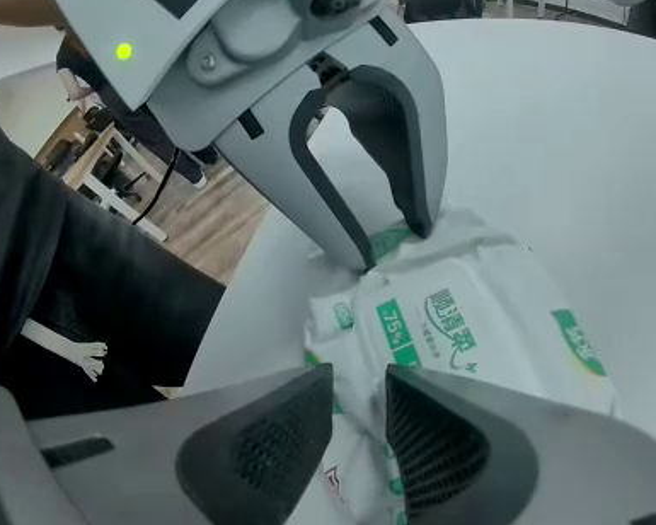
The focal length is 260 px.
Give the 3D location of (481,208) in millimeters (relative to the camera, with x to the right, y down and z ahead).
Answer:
(103, -36, 153)

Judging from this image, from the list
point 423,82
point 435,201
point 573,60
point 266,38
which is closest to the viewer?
point 266,38

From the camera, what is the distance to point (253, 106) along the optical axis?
0.281 feet

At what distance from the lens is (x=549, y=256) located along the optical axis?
4.77 inches

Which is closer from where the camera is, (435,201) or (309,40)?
(309,40)

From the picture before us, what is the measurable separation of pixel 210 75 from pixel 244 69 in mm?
12

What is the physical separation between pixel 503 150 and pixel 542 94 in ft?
0.341

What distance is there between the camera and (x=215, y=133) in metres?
0.087

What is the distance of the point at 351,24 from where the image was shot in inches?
2.92

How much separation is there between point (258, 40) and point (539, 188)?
186mm

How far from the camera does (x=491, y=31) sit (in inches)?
10.14

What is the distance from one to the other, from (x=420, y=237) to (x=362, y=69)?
94mm

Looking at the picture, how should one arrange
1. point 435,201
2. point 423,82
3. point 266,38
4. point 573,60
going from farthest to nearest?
point 573,60
point 435,201
point 423,82
point 266,38

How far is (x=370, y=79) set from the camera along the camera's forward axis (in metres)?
0.093

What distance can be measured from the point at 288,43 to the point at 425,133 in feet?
0.226

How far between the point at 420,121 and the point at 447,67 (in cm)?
25.3

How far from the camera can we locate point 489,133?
0.177 meters

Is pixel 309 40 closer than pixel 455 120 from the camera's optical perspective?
Yes

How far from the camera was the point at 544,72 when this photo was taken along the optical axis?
183 millimetres

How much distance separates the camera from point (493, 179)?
0.520 feet

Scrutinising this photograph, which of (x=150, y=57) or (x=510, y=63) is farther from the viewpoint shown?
(x=510, y=63)

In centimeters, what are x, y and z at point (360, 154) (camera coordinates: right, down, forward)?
(3.0, -10.6, 23.8)

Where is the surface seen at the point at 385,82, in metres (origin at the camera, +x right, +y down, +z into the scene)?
(0.023, -0.077, 0.094)
